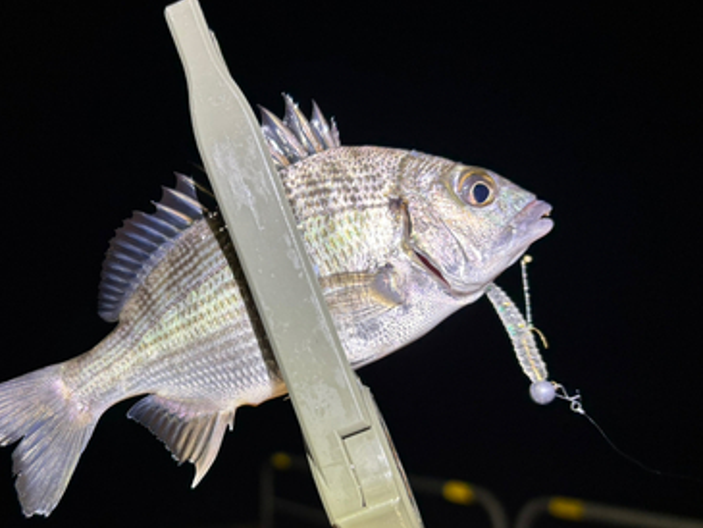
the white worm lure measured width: 0.3 inches
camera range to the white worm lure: 7.3 inches
